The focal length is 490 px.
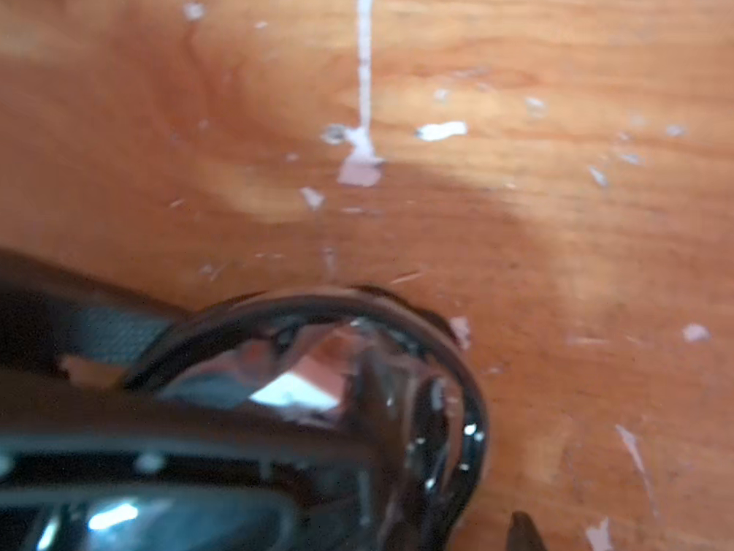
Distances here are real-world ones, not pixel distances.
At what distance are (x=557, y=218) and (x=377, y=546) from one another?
7.0 centimetres

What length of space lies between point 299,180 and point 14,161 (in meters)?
0.09

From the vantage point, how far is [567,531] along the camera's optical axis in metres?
0.10

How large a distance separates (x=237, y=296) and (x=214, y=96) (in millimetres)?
46

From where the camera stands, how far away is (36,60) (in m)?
0.15

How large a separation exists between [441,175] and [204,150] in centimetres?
6.1

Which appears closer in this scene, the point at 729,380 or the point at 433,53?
the point at 729,380

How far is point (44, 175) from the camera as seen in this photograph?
0.15m

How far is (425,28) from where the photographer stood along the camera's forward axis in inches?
4.33

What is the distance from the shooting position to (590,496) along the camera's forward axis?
9.9cm

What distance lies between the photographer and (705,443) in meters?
0.09

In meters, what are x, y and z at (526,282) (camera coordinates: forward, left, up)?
(0.103, -0.035, -0.001)

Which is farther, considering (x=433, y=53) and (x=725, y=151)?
(x=433, y=53)

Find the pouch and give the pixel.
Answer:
(272, 390)

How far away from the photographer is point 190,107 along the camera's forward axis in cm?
13.3

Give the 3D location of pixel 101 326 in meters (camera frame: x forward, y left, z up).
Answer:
(0.110, 0.051, -0.009)

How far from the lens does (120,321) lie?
4.38 inches
